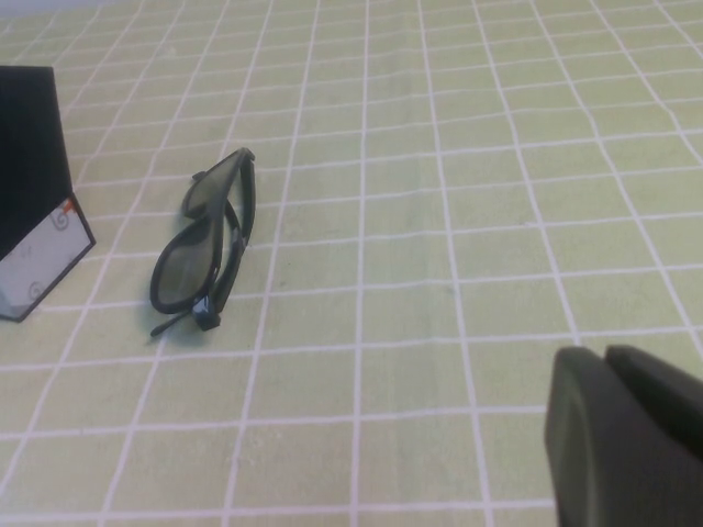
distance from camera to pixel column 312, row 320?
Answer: 329 mm.
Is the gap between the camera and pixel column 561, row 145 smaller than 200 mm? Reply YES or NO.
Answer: NO.
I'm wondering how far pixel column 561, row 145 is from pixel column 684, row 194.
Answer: 80 mm.
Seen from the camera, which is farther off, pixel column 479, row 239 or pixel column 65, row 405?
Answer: Pixel column 479, row 239.
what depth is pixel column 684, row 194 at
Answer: 375 mm.
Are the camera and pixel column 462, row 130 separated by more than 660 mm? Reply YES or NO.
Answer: NO.
